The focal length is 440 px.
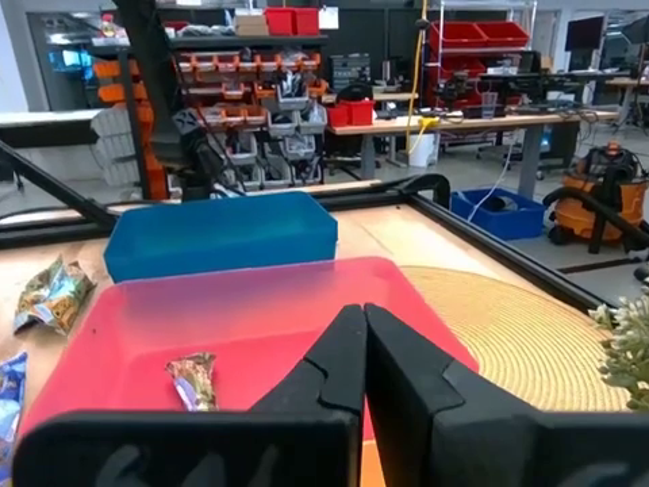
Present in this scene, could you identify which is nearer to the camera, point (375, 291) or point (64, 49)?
point (375, 291)

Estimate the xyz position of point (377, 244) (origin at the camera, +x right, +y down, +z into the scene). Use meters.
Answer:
(0.075, 0.001, 0.615)

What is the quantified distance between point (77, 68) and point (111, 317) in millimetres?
4460

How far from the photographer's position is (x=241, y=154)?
2.29 m

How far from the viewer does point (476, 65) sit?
363.0cm

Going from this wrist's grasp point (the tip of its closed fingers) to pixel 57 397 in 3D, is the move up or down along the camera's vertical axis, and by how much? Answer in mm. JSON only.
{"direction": "down", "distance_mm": 73}

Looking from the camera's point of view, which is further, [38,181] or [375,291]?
[38,181]

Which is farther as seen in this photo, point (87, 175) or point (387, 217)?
point (87, 175)

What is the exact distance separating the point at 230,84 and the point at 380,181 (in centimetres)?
157.6

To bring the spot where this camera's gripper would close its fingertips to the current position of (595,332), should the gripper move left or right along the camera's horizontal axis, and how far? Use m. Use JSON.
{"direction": "right", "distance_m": 0.233}

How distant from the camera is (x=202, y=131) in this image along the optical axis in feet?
2.14

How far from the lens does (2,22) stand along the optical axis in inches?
144.12

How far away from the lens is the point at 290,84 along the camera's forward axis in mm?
2132

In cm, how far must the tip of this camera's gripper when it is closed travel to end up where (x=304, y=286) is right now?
28.9

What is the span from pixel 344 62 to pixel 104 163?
2.01 metres

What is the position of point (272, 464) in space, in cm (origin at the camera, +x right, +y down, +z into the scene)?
(-0.4, 1.7, 3.4)

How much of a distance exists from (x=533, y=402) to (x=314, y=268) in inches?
7.89

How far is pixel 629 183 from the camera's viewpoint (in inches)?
94.08

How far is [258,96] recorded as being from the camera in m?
2.14

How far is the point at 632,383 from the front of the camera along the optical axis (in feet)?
0.56

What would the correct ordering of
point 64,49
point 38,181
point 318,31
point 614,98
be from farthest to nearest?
point 614,98 > point 64,49 > point 318,31 > point 38,181

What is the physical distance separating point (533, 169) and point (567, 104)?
72.0 cm

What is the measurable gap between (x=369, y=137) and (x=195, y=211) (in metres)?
2.15

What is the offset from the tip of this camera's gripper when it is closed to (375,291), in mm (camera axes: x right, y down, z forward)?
(38, 25, 295)

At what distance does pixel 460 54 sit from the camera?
356.8cm

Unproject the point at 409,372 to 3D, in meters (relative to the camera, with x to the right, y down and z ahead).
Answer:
(0.013, 0.020, 0.067)

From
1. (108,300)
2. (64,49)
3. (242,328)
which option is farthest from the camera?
(64,49)
